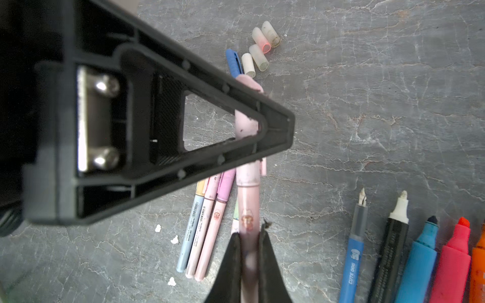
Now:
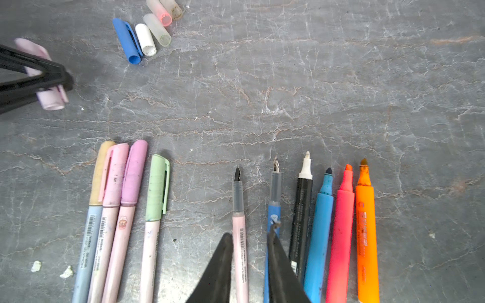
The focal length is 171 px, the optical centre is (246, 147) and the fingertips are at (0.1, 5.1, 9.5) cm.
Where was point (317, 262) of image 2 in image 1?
out of view
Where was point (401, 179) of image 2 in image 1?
out of view
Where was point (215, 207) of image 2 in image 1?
[291, 223]
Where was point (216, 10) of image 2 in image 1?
[312, 37]
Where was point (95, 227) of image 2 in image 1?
[197, 212]
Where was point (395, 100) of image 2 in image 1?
out of view
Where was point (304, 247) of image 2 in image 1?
[390, 297]
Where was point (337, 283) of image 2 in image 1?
out of view
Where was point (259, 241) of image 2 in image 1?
[334, 271]
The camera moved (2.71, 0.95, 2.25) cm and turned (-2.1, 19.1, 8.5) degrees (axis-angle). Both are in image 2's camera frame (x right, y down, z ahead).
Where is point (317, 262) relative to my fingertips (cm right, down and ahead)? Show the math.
In image 1: out of view, so can't triangulate
Depth by eye: about 14.6 cm
Right of the camera: about 6.1 cm
Down from the camera: about 9.2 cm
Offset = (right, down, depth) - fingertips = (6.1, 9.2, 14.6) - (0.1, 5.1, 9.5) = (6.0, 4.1, 5.1) cm
Would the fingertips close on that exact spot? no
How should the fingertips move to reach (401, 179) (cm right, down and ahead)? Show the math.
In image 1: out of view, so can't triangulate
Depth by eye: about 17.8 cm
Right of the camera = (x - centre x) * depth / focal length = (401 - 246) * 17.8 / 171 = 16.1 cm
Down from the camera = (y - centre y) * depth / focal length = (179 - 147) * 17.8 / 171 = 3.3 cm
Offset = (right, down, depth) - fingertips = (16.1, 3.3, 17.8) - (0.1, 5.1, 9.5) = (16.0, -1.8, 8.3) cm
Would the fingertips close on that exact spot? no
